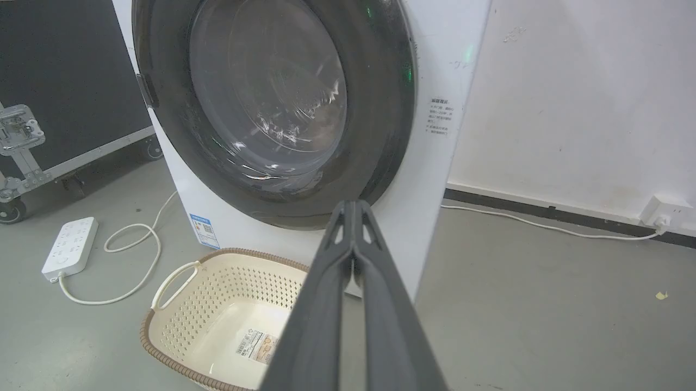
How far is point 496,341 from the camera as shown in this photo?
22.40 inches

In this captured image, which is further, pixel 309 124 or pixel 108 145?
pixel 108 145

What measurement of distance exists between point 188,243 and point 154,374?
1.234 feet

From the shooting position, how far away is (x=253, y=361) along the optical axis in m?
0.53

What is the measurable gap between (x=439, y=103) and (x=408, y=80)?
0.07 meters

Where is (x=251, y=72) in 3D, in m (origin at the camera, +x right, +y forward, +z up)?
(-0.165, 0.462, 0.214)

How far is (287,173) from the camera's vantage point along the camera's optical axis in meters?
0.51

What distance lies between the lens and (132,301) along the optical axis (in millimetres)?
641

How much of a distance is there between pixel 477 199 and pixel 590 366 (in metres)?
0.56

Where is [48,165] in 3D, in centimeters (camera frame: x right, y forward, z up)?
(-100.1, 84.3, 9.7)

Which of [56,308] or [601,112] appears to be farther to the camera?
[601,112]

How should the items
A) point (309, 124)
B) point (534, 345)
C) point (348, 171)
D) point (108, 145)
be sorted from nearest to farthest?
point (348, 171), point (309, 124), point (534, 345), point (108, 145)

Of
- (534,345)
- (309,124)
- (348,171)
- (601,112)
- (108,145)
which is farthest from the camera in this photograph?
(108,145)

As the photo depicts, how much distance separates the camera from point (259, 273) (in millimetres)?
597

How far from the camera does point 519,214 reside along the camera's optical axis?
3.019ft

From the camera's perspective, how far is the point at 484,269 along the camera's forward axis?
736mm

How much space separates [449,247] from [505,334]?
27.5 cm

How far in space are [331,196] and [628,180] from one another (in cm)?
93.6

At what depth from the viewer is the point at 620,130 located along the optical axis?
706 mm

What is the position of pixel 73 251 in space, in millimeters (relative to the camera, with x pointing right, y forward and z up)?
(-795, 738, -169)

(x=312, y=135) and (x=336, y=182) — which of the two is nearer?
(x=336, y=182)

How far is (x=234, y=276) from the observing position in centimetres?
60.9

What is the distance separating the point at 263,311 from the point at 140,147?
112.7 cm
